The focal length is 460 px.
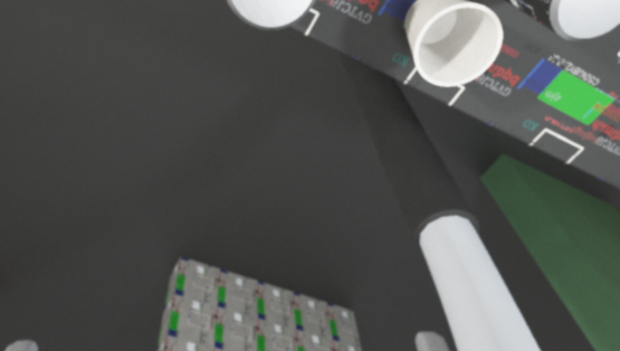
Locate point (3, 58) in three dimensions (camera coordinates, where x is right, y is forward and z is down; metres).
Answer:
(-0.895, 1.253, -0.341)

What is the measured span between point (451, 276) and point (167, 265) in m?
1.50

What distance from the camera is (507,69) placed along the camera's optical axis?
1.743 feet

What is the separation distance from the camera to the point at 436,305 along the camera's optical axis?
84.09 inches

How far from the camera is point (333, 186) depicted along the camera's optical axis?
5.461 ft

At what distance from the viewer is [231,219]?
171.4cm

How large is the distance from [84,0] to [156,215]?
78.9 centimetres

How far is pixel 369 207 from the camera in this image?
174.2cm

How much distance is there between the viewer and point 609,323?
3.818ft

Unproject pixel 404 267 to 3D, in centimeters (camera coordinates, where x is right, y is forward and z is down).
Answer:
(38.7, 196.4, 38.0)

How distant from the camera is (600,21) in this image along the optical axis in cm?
37.5

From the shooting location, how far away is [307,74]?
1.39 meters
